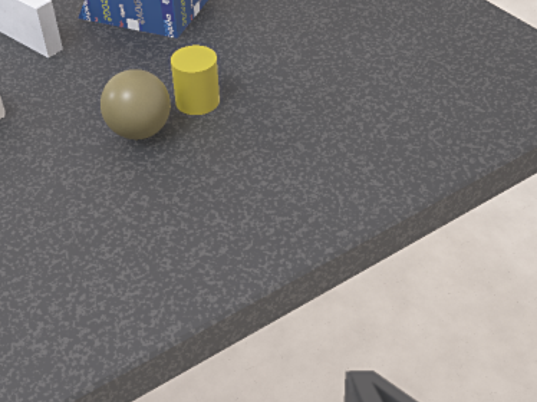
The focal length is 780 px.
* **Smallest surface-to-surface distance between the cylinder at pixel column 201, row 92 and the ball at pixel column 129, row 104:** 0.010m
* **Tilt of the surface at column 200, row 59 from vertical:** 90°
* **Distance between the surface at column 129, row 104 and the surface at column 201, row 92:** 0.054m
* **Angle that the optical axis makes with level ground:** 45°
